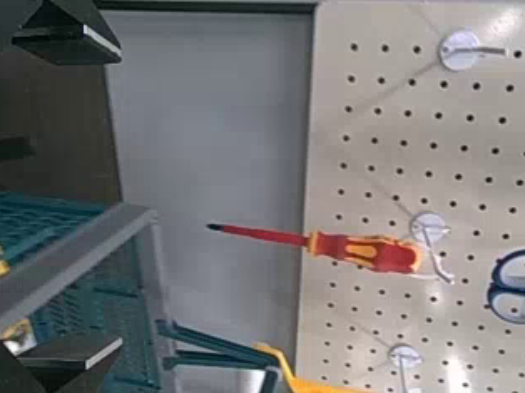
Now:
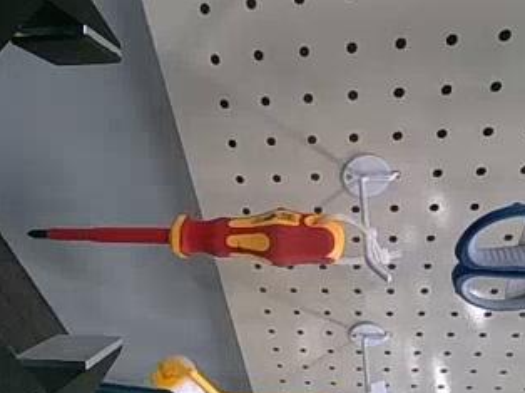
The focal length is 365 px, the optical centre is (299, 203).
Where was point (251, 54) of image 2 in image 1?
[370, 139]
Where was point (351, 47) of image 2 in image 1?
[433, 145]
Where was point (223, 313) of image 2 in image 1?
[283, 327]
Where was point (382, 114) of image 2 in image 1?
[445, 189]
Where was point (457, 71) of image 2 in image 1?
[496, 170]
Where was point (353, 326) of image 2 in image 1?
[394, 347]
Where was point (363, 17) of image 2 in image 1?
[444, 130]
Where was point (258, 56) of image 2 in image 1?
[374, 141]
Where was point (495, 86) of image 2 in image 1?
[519, 182]
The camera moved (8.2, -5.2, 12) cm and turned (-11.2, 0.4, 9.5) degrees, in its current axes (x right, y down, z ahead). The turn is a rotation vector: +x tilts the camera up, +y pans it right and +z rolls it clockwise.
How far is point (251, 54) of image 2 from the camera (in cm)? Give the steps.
Same point in image 1: (370, 139)
Lens distortion: small
With the camera's turn undone = (370, 139) rotated by (11.2, -0.4, -9.5) degrees = (353, 51)
Disparity in x = 353 − 251 = 102 px
Pixels from centre = 353 − 299 = 54 px
Depth = (focal length × move right − pixels from centre × move ahead) / disparity = (365 × 8.2 − 54 × 12) / 102 = (2993 − 648) / 102 = 2345 / 102 = 23.0 cm
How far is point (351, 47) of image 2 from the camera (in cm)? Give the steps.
Same point in image 1: (433, 145)
Lens distortion: small
With the camera's turn undone = (433, 145) rotated by (11.2, -0.4, -9.5) degrees = (420, 46)
Disparity in x = 420 − 351 = 69 px
Pixels from centre = 420 − 299 = 121 px
Depth = (focal length × move right − pixels from centre × move ahead) / disparity = (365 × 8.2 − 121 × 12) / 69 = (2993 − 1452) / 69 = 1541 / 69 = 22.3 cm
